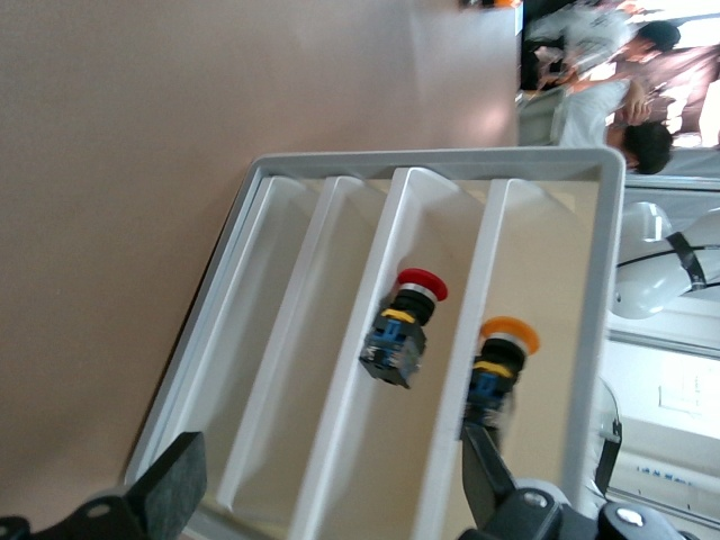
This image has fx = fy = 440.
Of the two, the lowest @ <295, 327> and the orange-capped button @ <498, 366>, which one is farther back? The lowest
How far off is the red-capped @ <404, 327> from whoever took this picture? Around 287 mm
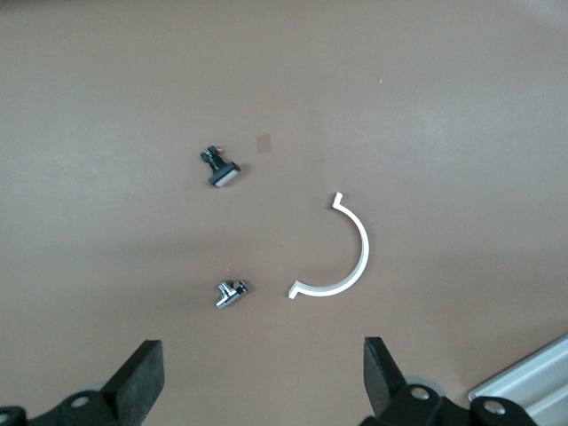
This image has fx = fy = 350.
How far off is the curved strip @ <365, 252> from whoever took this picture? Around 572 mm
